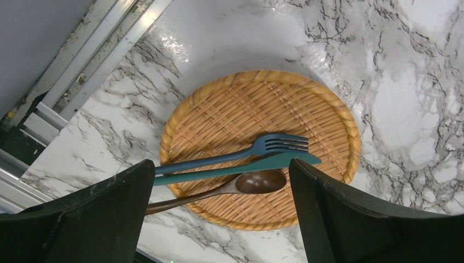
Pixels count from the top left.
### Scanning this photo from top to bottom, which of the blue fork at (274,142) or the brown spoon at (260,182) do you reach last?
The brown spoon

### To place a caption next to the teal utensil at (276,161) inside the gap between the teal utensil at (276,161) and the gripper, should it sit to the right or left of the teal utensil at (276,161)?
Left

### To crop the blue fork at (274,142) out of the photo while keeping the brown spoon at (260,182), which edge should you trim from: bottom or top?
Top

